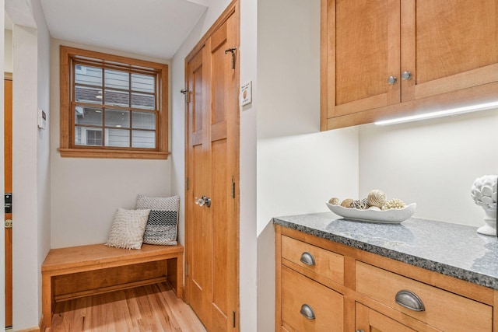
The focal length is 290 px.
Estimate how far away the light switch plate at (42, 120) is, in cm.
216.4
